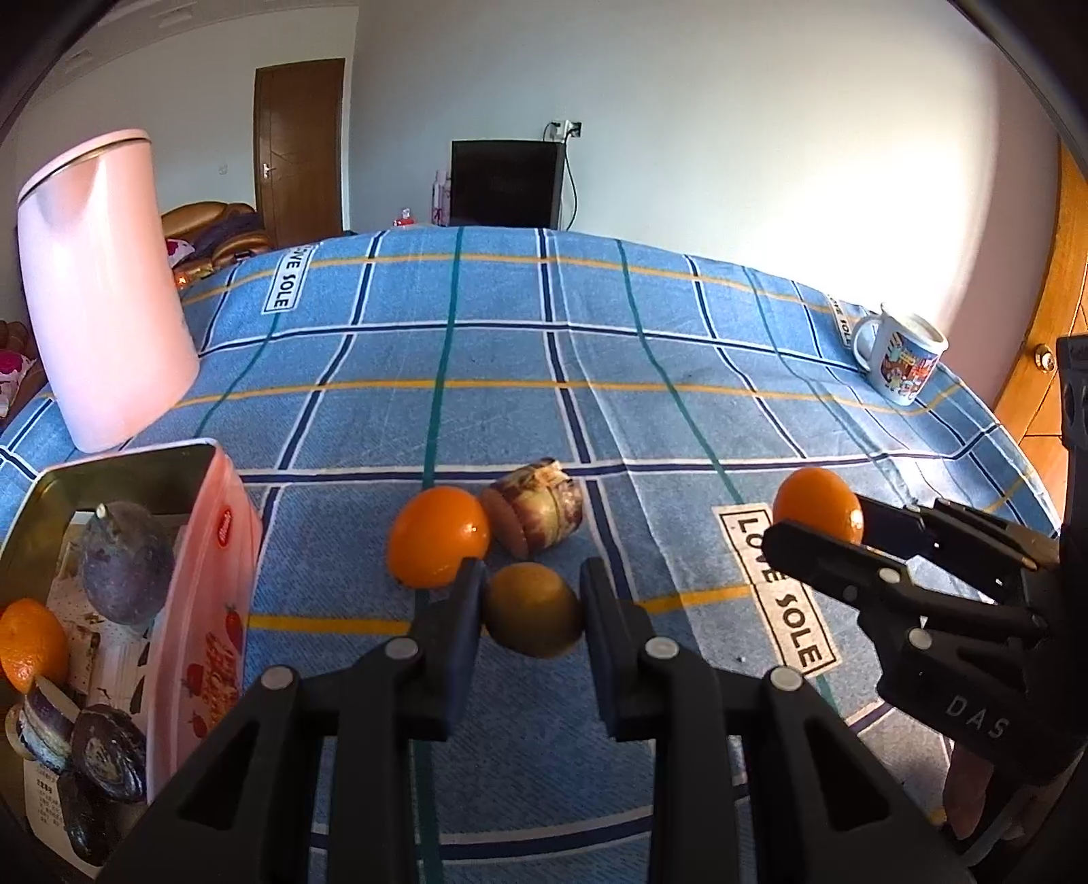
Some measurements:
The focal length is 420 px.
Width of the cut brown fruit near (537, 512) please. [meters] Around 0.037 m
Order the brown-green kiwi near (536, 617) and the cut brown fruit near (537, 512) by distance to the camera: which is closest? The brown-green kiwi
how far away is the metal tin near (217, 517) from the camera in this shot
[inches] Around 4.6 in
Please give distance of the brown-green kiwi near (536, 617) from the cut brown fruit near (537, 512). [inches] Around 2.1 in
